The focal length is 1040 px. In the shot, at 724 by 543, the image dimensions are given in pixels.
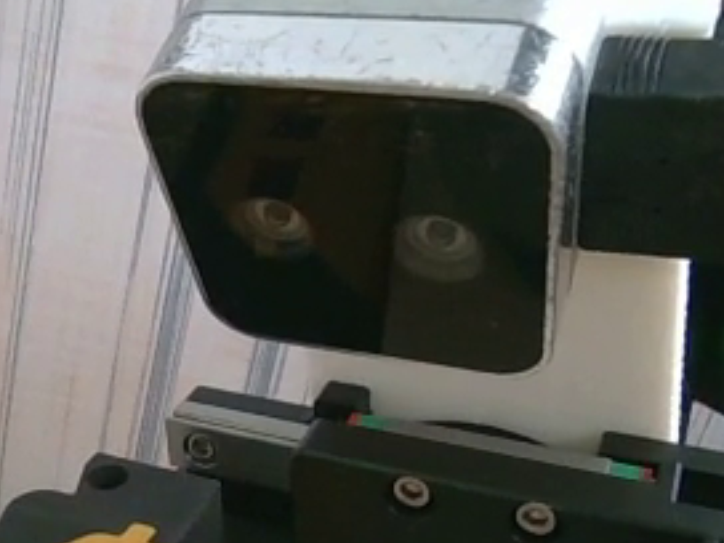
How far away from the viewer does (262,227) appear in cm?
11.6

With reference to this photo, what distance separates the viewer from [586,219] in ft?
0.373

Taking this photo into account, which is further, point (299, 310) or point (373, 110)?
point (299, 310)

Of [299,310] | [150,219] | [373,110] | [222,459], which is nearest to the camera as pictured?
[373,110]

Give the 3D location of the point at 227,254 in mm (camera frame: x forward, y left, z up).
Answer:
(120, 16, 2)

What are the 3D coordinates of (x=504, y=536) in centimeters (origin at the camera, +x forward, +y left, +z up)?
(13.5, -1.8, -3.4)

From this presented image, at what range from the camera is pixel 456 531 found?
136 mm

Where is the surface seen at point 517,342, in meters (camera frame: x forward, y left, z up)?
(0.119, -0.017, -0.008)

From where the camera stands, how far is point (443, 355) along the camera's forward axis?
12.4cm

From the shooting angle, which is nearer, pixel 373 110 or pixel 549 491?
pixel 373 110

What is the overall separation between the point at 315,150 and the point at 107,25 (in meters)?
0.605

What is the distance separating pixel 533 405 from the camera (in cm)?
15.1

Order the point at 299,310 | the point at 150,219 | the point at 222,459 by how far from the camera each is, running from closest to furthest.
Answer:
the point at 299,310 → the point at 222,459 → the point at 150,219

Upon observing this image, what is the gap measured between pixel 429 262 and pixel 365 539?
4.8 cm

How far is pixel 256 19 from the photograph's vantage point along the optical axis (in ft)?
0.345

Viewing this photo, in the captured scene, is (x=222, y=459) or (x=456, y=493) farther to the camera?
(x=222, y=459)

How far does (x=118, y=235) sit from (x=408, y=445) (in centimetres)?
59.3

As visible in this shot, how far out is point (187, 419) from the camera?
15.7 cm

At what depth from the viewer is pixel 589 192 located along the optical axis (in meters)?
0.111

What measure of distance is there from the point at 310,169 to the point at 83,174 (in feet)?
2.027

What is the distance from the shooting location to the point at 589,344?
141mm

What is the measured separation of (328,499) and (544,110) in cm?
6.8

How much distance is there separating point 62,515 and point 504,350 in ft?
0.199
